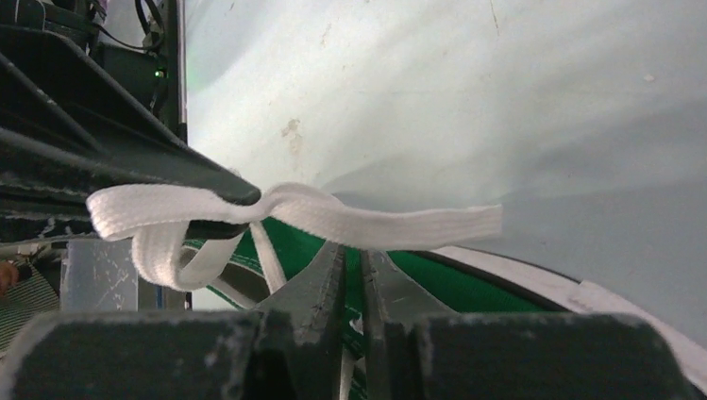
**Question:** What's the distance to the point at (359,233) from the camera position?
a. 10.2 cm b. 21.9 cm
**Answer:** a. 10.2 cm

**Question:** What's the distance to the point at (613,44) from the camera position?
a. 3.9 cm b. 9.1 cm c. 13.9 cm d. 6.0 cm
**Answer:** c. 13.9 cm

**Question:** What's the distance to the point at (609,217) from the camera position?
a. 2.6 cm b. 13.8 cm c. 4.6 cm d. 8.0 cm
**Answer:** b. 13.8 cm

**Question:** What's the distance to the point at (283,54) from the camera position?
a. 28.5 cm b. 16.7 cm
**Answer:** a. 28.5 cm

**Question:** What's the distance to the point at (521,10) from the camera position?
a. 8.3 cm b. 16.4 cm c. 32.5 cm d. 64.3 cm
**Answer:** b. 16.4 cm

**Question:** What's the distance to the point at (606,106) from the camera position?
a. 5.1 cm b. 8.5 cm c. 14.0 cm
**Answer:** c. 14.0 cm

